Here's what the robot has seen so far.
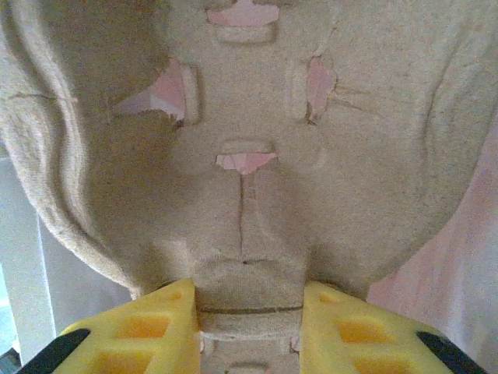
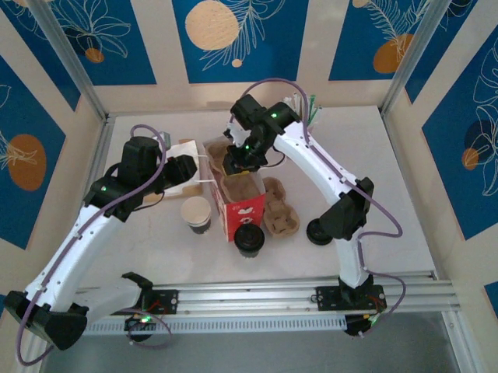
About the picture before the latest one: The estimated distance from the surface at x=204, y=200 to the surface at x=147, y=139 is 1.0 inches.
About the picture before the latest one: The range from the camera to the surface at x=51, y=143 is 2.7 inches.
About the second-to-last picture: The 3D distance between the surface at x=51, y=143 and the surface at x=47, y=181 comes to 0.4 inches.
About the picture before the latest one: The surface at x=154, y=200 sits 3.7 inches from the camera.
